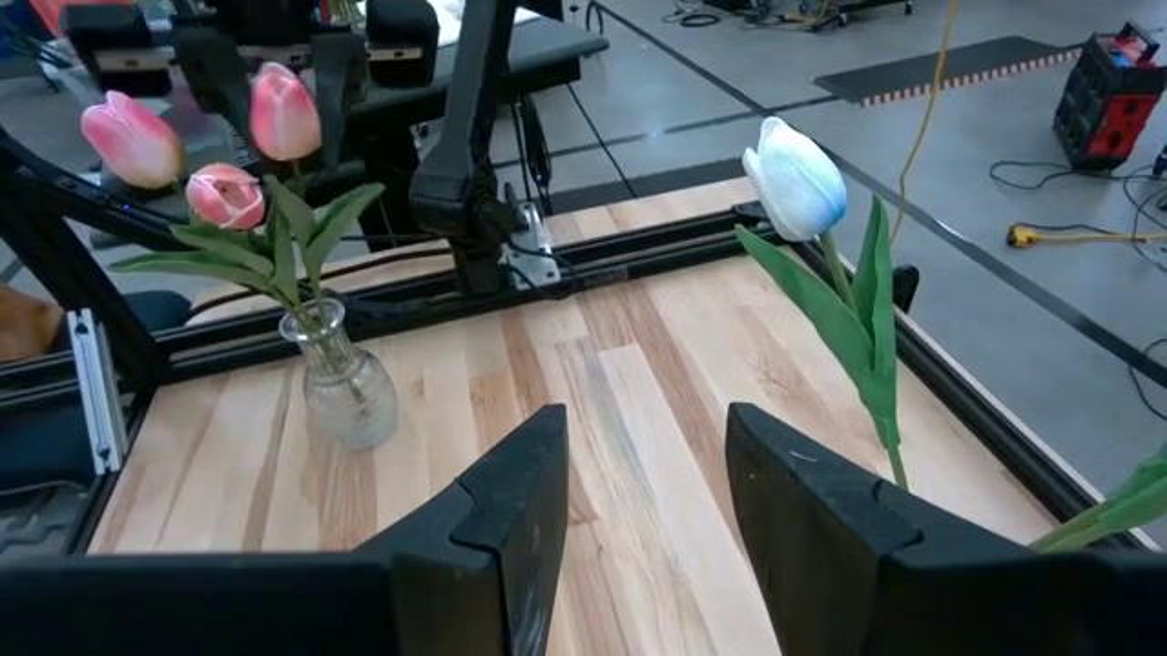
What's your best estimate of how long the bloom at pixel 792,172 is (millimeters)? About 49 mm
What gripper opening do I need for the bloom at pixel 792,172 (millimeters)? About 29 mm
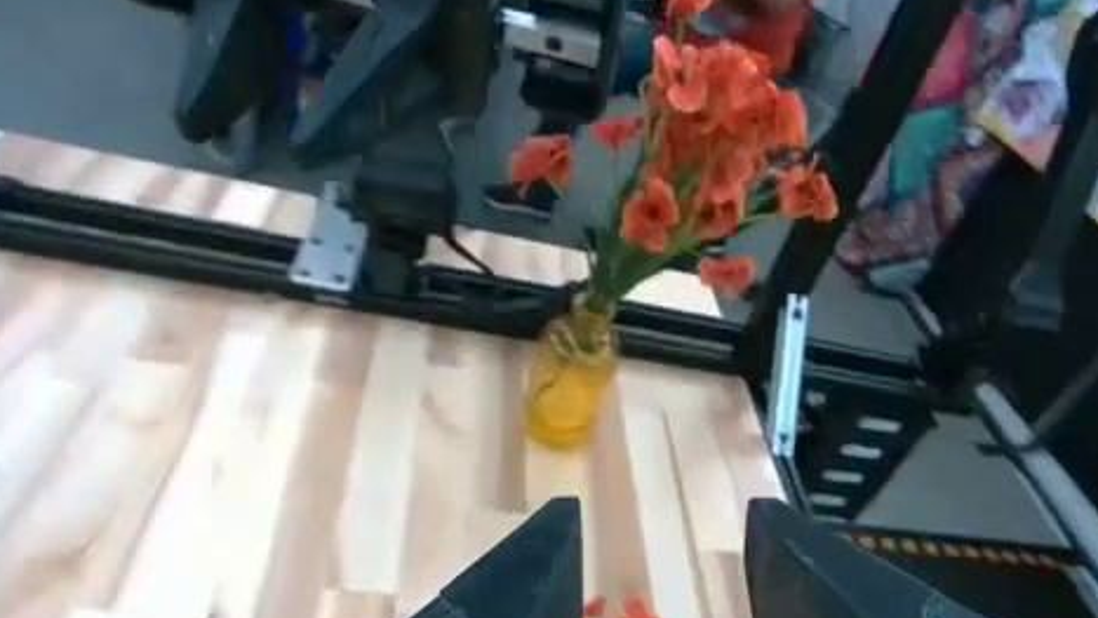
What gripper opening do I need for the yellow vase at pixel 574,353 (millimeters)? About 66 mm
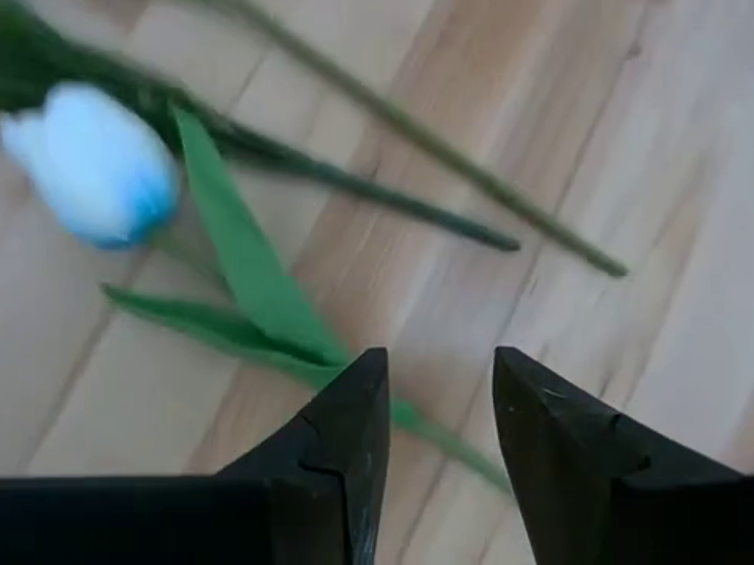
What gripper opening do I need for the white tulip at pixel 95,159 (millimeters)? About 46 mm
